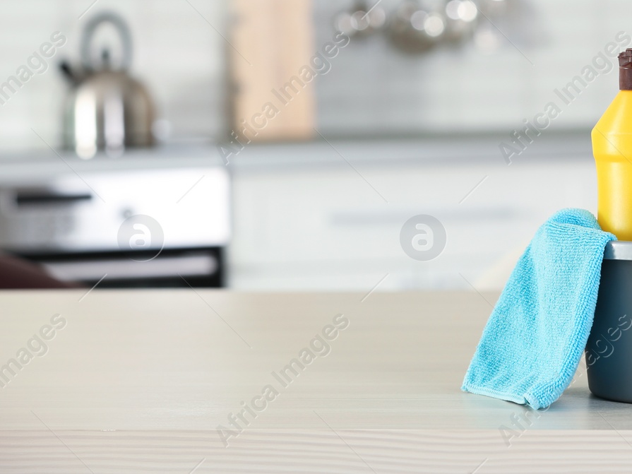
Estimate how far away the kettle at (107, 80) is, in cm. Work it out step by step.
Edge pixels: (101, 12), (110, 153)
Real size ~ 31.6 cm
Size in the image = sqrt((110 - 101)**2 + (153 - 12)**2) = 141 px
Focal length ~ 2820 px
Depth = focal length * real size / size in the image = 2820 * 31.6 / 141 = 632.0 cm
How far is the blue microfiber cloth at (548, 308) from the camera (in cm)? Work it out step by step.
Edge pixels: (588, 210), (508, 400)
Real size ~ 18.9 cm
Size in the image = sqrt((588 - 508)**2 + (400 - 210)**2) = 206 px
Depth = focal length * real size / size in the image = 2820 * 18.9 / 206 = 258.7 cm
